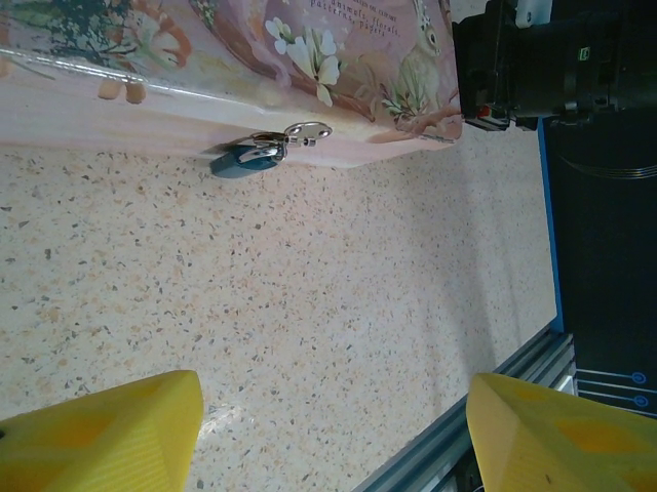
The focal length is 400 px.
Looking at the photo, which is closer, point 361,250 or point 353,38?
point 353,38

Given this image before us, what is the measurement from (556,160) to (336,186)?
0.545 meters

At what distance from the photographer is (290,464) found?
24.0cm

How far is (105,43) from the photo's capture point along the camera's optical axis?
0.328 feet

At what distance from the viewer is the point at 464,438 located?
394mm

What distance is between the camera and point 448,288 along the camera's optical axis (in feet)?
1.273

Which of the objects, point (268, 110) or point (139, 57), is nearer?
point (139, 57)

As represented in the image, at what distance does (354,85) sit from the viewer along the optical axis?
0.171 metres

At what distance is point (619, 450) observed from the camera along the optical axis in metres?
0.063

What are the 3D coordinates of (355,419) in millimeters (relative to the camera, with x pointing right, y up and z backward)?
(19, -124, -284)

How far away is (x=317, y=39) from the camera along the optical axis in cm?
15.7

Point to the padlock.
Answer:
(241, 159)

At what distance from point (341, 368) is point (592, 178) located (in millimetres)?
576

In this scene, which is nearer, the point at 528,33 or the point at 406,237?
the point at 528,33

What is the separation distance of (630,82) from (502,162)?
0.299 metres

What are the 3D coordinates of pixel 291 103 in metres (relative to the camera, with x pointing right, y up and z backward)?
(-0.014, 0.052, -0.144)

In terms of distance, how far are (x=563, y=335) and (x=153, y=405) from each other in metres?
0.739

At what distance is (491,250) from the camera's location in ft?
1.520
